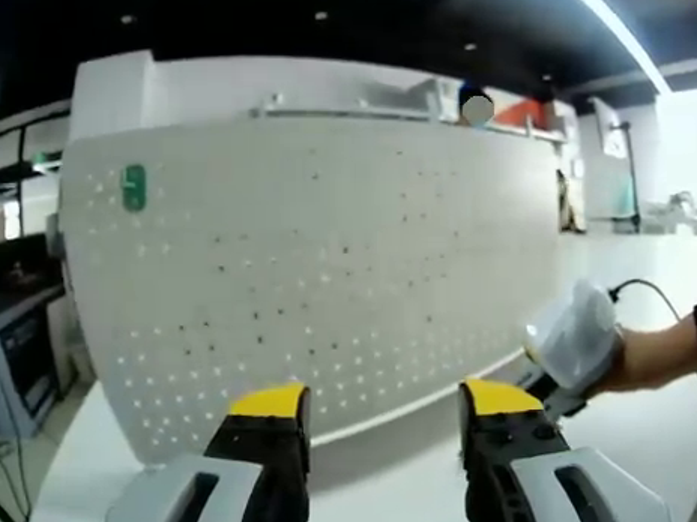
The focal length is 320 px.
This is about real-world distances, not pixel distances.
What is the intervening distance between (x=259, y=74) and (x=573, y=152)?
174.67 inches

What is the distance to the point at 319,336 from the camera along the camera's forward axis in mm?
334

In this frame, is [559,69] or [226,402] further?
[559,69]

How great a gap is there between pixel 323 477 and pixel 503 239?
39.7 centimetres

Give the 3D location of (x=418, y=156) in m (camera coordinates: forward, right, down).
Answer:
(0.357, 0.081, -0.123)

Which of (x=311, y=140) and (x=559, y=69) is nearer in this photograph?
(x=311, y=140)

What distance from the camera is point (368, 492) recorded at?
0.852 feet

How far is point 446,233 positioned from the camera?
15.15 inches

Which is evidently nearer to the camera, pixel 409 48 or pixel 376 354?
pixel 376 354

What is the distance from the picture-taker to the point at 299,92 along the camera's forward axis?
8.251ft

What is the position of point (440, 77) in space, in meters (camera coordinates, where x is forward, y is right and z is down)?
(3.036, 1.000, -2.051)

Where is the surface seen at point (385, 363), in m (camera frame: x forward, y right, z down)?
(0.371, 0.042, 0.125)

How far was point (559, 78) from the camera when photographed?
308.4 cm

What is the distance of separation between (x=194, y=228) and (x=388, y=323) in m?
0.23

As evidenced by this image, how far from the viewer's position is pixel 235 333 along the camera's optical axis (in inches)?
11.75

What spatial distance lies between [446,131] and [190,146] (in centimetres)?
30.3

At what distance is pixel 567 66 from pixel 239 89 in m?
3.88

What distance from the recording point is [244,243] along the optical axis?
29.3 centimetres

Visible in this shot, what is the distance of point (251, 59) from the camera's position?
7.648 ft

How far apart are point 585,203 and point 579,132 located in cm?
125.8

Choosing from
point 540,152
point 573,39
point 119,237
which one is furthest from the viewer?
point 573,39

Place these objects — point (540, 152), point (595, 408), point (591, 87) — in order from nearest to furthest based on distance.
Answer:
point (595, 408)
point (540, 152)
point (591, 87)

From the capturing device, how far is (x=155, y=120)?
214.2 centimetres
